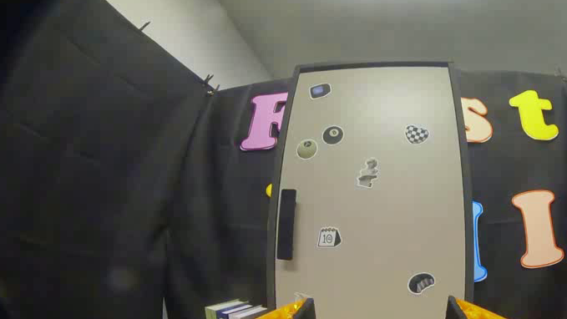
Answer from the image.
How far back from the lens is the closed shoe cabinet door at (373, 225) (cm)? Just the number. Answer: 45
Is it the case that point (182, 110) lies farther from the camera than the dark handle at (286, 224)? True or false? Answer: True.
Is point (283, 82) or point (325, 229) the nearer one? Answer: point (325, 229)
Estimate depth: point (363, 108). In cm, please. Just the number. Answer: 54
